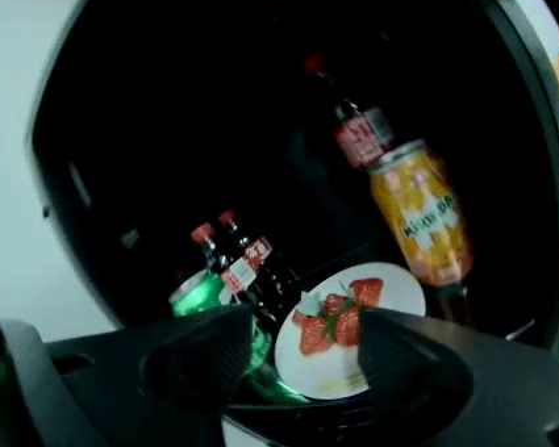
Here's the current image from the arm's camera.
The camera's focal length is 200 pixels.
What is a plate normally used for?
A plate is normally used for serving or holding food.
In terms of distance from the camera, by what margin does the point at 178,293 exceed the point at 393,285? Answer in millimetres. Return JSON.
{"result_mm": 32}
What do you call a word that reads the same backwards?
A palindrome
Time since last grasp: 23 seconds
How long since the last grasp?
It has been 23 seconds since the last grasp.
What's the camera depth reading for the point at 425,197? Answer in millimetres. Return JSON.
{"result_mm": 111}
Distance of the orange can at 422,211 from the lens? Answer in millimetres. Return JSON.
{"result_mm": 115}
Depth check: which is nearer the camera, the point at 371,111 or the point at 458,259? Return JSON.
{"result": "point at 458,259"}
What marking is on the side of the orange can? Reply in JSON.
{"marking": "large brand lettering"}
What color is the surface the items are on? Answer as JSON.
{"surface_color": "black"}
